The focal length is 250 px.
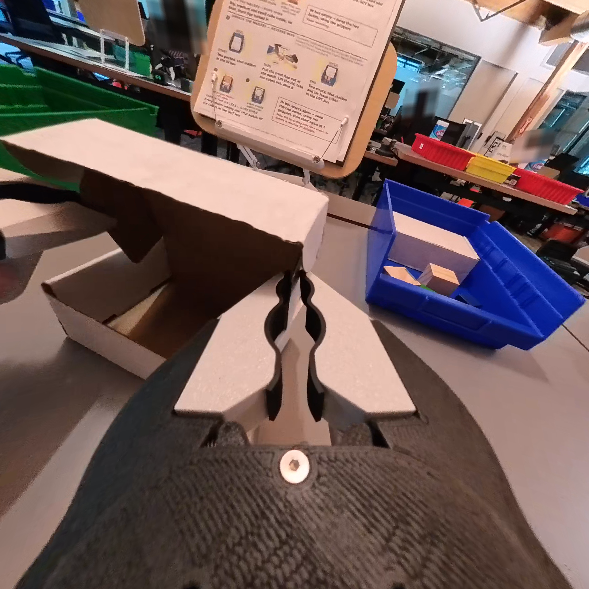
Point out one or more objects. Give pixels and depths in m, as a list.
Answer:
- shut mailer [427,245]: 0.415 m

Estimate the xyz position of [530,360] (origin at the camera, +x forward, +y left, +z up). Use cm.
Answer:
(33.1, -31.5, -8.9)

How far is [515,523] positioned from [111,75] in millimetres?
2183

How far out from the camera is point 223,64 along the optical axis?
0.448 m

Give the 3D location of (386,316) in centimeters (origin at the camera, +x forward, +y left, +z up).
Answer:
(32.2, -11.9, -2.9)

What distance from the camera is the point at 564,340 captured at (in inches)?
15.75

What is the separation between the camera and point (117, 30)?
4.560 feet

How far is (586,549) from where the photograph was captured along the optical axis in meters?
0.176

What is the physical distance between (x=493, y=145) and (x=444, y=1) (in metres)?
3.334

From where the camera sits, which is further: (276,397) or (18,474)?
(18,474)

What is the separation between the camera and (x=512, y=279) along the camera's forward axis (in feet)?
1.154

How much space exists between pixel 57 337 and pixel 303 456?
0.769 ft

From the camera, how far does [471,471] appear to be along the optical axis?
5.2cm

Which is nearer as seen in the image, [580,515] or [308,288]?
[308,288]

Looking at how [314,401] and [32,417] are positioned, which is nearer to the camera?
[314,401]

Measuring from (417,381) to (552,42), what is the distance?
851.6 cm

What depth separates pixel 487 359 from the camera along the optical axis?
31.0 centimetres

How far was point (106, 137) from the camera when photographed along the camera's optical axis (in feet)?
0.424
